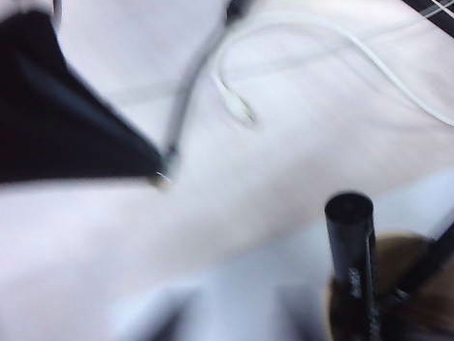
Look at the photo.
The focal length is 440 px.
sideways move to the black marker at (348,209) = Right: 0.032 meters
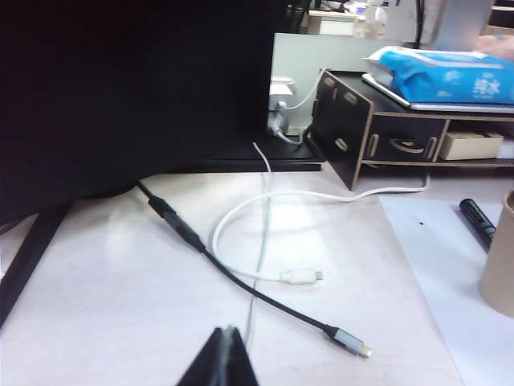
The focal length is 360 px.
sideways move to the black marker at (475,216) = Right: 0.260 meters
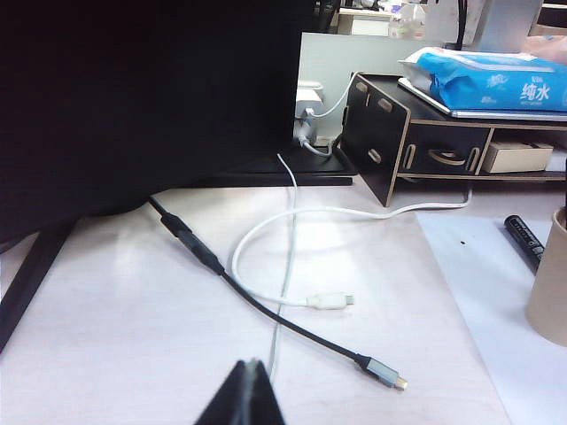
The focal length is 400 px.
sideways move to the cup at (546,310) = Right: 0.208 meters
